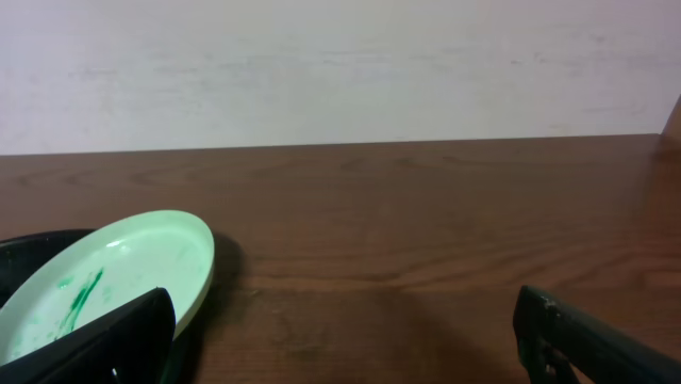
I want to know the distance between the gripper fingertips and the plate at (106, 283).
32.5 cm
